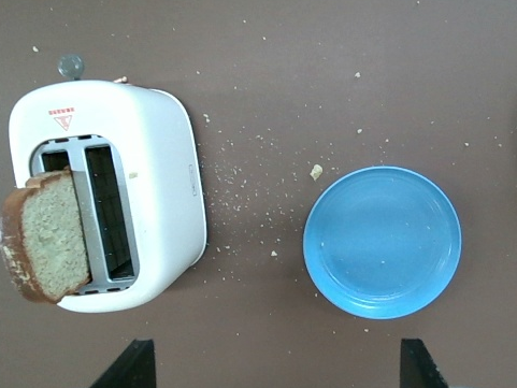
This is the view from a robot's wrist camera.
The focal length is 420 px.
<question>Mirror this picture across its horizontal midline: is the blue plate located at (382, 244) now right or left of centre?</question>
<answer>right</answer>
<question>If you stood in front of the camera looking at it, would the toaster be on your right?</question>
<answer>yes</answer>
